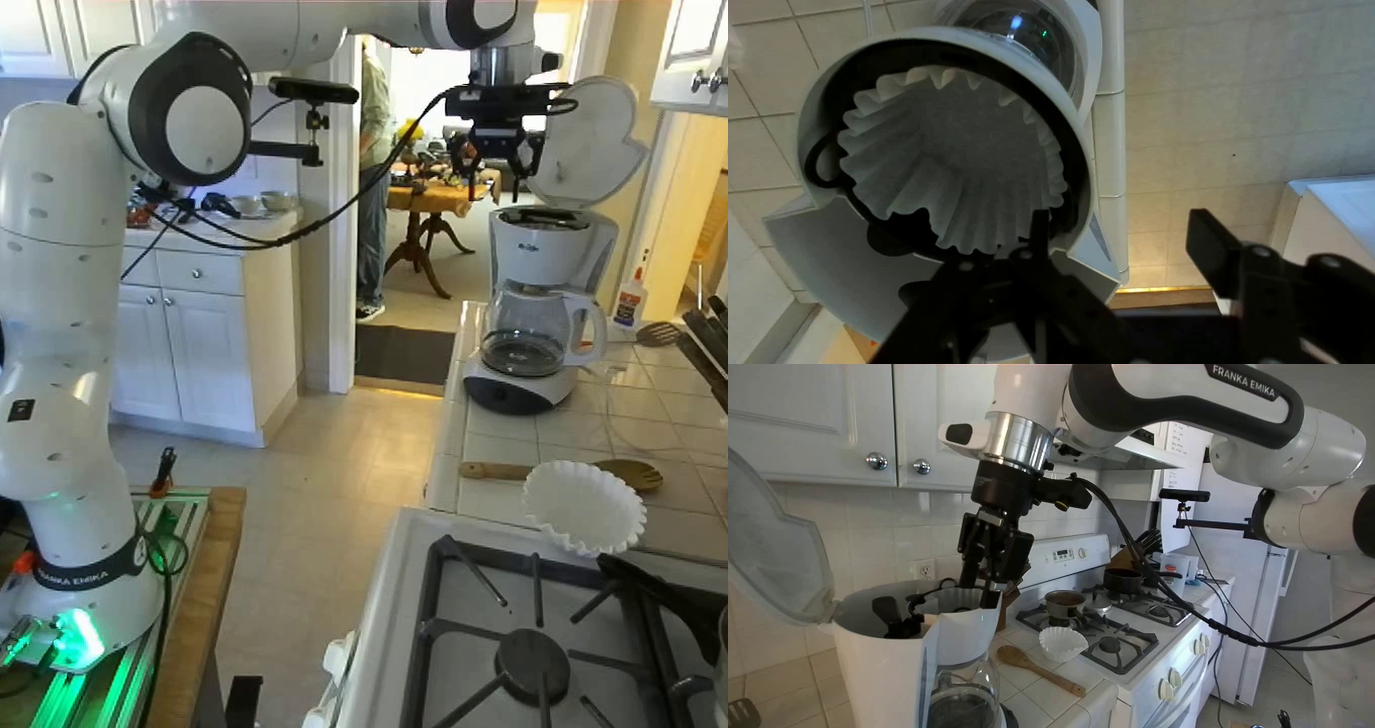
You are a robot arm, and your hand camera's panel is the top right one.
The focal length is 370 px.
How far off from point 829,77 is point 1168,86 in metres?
1.357

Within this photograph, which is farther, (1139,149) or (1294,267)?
(1139,149)

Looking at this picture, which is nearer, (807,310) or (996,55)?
(996,55)

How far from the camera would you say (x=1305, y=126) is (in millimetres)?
1411

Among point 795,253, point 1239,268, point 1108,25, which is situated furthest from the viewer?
point 1108,25

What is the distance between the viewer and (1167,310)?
2007 millimetres

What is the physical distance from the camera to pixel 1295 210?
1.520 metres

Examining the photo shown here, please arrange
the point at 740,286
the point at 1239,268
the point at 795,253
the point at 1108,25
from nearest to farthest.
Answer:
the point at 1239,268, the point at 795,253, the point at 1108,25, the point at 740,286

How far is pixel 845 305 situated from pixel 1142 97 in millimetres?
1318

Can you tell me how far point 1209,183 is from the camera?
5.216ft

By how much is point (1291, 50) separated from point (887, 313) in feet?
4.841

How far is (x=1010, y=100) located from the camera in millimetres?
169

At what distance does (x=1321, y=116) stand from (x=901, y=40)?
1641 millimetres

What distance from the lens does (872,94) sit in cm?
17.1

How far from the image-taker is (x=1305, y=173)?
1524 millimetres

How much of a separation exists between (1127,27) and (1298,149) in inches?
32.95

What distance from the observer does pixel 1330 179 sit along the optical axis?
4.999 ft

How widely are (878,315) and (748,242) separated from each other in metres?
0.525

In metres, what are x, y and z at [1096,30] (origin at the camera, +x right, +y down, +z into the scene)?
(0.046, -0.168, 0.404)

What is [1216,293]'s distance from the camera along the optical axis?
5.34 inches

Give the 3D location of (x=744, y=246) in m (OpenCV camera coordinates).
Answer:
(-0.509, 0.102, 0.610)

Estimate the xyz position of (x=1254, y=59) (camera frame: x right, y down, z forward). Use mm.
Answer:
(696, -438, 1290)

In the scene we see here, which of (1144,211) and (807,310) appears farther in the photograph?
(1144,211)
